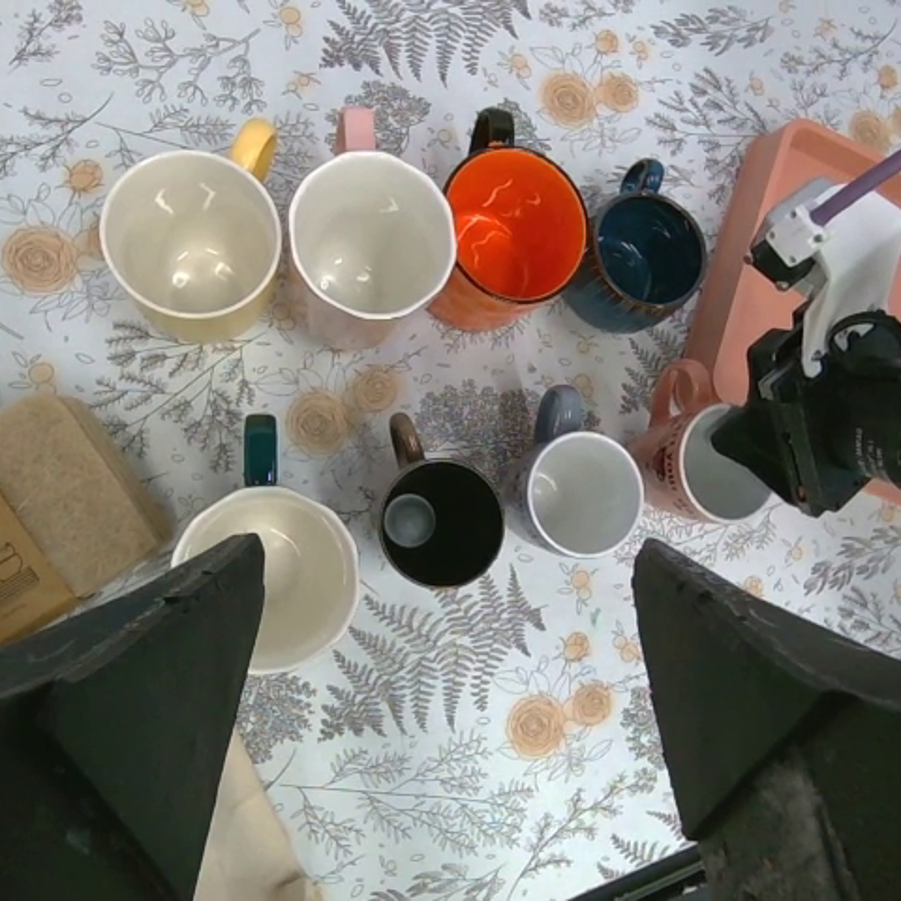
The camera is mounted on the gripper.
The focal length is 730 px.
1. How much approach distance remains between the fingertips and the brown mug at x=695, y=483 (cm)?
19.1 centimetres.
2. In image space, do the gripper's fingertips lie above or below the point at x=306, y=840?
Above.
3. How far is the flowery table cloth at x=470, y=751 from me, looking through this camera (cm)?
45.7 centimetres.
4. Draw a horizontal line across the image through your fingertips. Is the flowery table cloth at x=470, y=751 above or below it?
Below.
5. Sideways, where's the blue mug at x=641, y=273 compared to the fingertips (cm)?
Right 13.0 centimetres.
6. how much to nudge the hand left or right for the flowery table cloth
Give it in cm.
Right 1.2 centimetres.
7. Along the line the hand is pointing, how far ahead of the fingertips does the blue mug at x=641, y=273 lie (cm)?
34.4 centimetres.
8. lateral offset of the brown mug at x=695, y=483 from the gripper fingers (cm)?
Right 14.6 centimetres.
